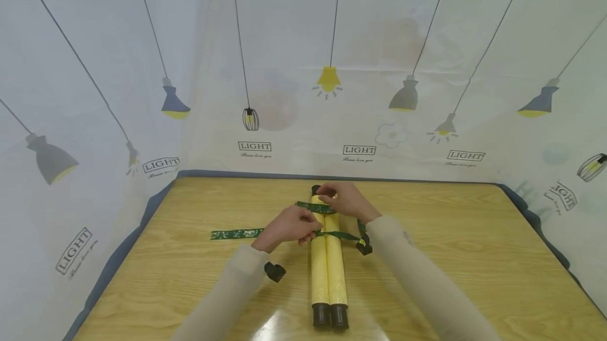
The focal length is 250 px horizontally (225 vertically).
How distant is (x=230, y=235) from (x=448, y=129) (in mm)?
634

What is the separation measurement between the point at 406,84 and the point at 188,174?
67.6 centimetres

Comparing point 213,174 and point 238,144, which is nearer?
point 238,144

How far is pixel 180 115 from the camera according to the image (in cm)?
58.0

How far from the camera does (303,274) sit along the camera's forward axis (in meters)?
0.537

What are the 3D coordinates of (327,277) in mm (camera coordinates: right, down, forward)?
(49, 242, 502)

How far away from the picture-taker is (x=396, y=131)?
0.652 metres

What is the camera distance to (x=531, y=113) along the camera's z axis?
0.568 metres

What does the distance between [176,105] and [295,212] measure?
0.383 m

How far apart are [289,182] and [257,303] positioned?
375 millimetres

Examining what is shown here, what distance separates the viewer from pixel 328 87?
57.4 centimetres

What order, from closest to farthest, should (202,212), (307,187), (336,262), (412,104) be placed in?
1. (336,262)
2. (412,104)
3. (202,212)
4. (307,187)

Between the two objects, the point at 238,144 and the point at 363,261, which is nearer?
the point at 363,261

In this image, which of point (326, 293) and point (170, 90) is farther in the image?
point (170, 90)

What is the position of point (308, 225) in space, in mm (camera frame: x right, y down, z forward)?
(9, 120, 485)

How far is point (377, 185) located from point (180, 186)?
0.602 meters

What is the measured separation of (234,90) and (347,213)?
410 millimetres

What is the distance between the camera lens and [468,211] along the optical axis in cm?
66.6

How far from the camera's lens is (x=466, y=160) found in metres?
0.694

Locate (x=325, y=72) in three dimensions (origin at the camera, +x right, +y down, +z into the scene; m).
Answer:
(0.050, -0.245, 0.554)

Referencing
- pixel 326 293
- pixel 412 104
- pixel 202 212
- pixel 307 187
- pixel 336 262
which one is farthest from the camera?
pixel 307 187

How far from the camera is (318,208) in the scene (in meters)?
0.627

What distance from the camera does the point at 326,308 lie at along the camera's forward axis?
462mm
